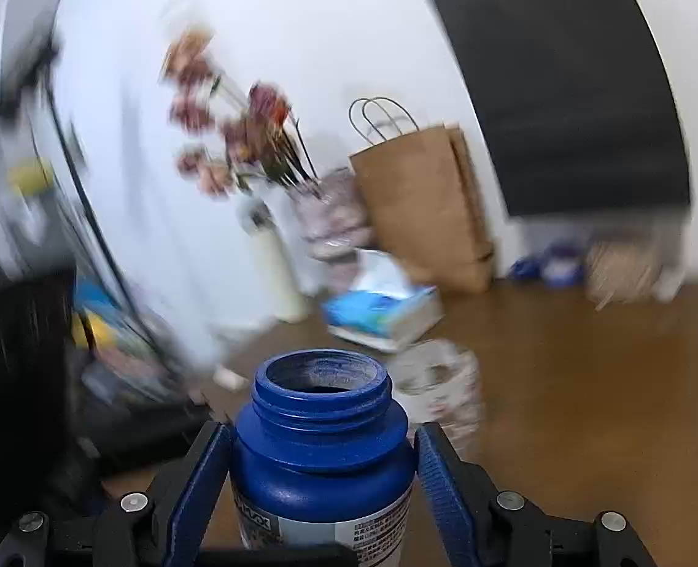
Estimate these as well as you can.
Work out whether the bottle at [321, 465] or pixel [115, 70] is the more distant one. pixel [115, 70]
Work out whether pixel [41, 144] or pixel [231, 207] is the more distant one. pixel [41, 144]
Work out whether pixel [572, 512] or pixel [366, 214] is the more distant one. pixel [366, 214]
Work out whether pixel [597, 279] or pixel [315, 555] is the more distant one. pixel [597, 279]
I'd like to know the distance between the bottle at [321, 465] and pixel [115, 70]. 1.556 m
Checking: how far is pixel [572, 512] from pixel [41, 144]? 3.298 m
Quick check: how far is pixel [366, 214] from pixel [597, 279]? 0.408 m
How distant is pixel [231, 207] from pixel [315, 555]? 1.008 m
